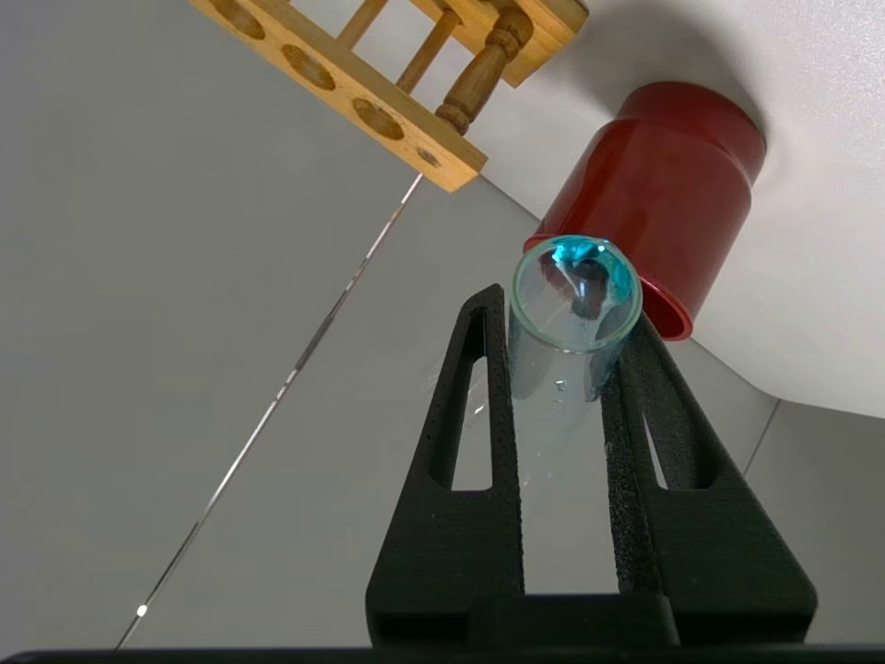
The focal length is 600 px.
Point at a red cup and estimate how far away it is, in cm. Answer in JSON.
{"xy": [653, 195], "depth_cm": 23.4}
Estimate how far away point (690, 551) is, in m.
0.071
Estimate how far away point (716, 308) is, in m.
0.457
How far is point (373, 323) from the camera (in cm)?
43.8
